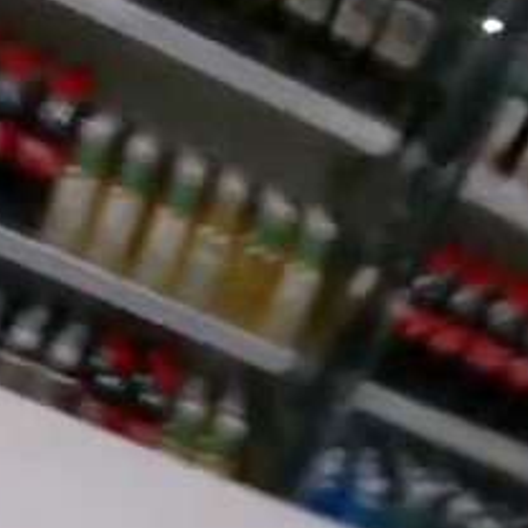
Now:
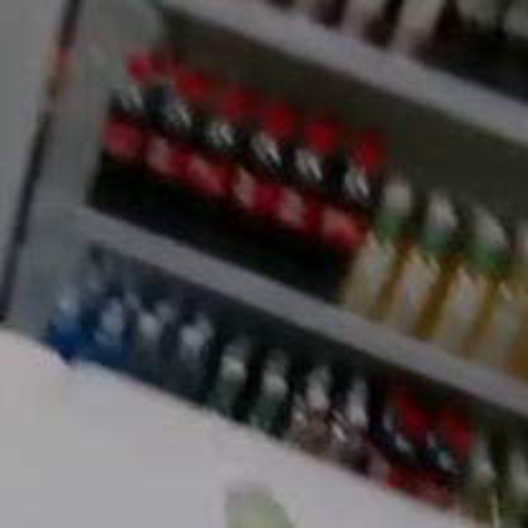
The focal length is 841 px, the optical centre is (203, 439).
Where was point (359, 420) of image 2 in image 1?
[67, 357]
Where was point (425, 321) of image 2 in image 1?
[128, 256]
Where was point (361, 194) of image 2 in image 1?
[59, 123]
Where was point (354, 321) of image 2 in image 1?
[59, 255]
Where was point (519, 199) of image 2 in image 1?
[232, 146]
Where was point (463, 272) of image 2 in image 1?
[164, 208]
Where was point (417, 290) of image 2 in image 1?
[120, 225]
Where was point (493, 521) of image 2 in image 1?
[200, 460]
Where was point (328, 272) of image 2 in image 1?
[27, 202]
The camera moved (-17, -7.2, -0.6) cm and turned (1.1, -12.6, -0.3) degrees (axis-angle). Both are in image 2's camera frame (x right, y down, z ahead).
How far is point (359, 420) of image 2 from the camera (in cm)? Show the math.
Match in image 1: (67, 357)
Lens distortion: small
Without the rotation = (67, 357) rotated by (-1.1, 12.6, 0.3) degrees = (254, 374)
Disparity in x = 254 - 359 = -105 px
Pixels from centre = 254 - 203 = 51 px
Depth = (focal length * move right - pixels from centre * move ahead) / disparity = (841 * (-17) - 51 * (-0.6)) / (-105) = (-14297 - (-30.6)) / (-105) = -14266.4 / (-105) = 135.9 cm
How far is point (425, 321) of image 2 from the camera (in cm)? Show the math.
Match in image 1: (128, 256)
Lens distortion: small
Without the rotation = (128, 256) rotated by (-1.1, 12.6, 0.3) degrees = (315, 272)
Disparity in x = 315 - 425 = -110 px
Pixels from centre = 315 - 203 = 112 px
Depth = (focal length * move right - pixels from centre * move ahead) / disparity = (841 * (-17) - 112 * (-0.6)) / (-110) = (-14297 - (-67.2)) / (-110) = -14229.8 / (-110) = 129.4 cm
